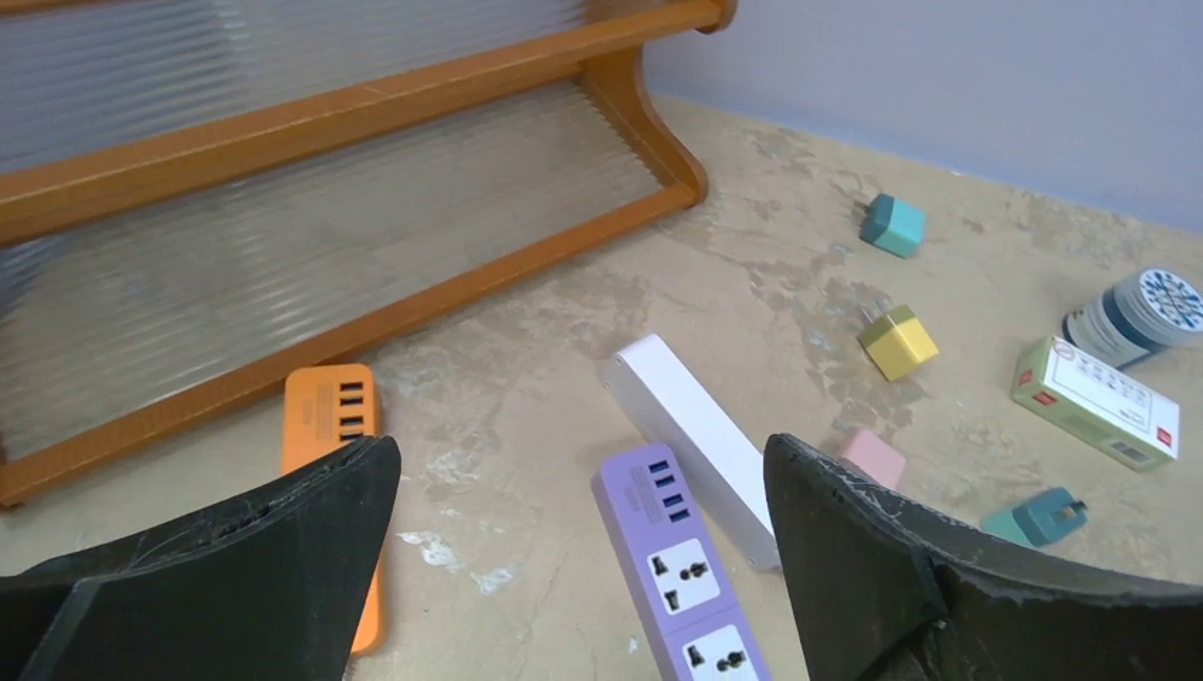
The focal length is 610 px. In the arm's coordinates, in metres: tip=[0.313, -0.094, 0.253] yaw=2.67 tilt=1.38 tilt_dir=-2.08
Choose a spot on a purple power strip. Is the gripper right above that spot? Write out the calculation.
Purple power strip: pixel (695, 624)
Where the gripper would land: (513, 603)
Error right in the picture: about 0.097 m
Error up in the picture: about -0.012 m
Picture right, in the arm's axes = (cos(yaw), sin(yaw)) = (cos(2.67), sin(2.67)) = (-0.891, 0.454)
Picture up, in the arm's axes = (-sin(yaw), cos(yaw)) = (-0.454, -0.891)
Move = error right * picture right + error up * picture up = 0.097 * (-0.891, 0.454) + (-0.012) * (-0.454, -0.891) = (-0.081, 0.055) m
Goal = tip + move = (0.313, -0.094) + (-0.081, 0.055) = (0.232, -0.039) m
Length of the move = sqrt((-0.081)^2 + 0.055^2) = 0.098 m
Lined up (within 0.02 m)? 0.098 >= 0.02, so no
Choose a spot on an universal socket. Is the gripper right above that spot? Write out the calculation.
Universal socket: pixel (678, 417)
Where the gripper would land: (513, 603)
Error right in the picture: about 0.086 m
Error up in the picture: about 0.099 m
Picture right, in the arm's axes = (cos(yaw), sin(yaw)) = (cos(2.67), sin(2.67)) = (-0.891, 0.454)
Picture up, in the arm's axes = (-sin(yaw), cos(yaw)) = (-0.454, -0.891)
Move = error right * picture right + error up * picture up = 0.086 * (-0.891, 0.454) + 0.099 * (-0.454, -0.891) = (-0.122, -0.049) m
Goal = tip + move = (0.313, -0.094) + (-0.122, -0.049) = (0.191, -0.143) m
Length of the move = sqrt((-0.122)^2 + (-0.049)^2) = 0.131 m
Lined up (within 0.02 m)? 0.131 >= 0.02, so no
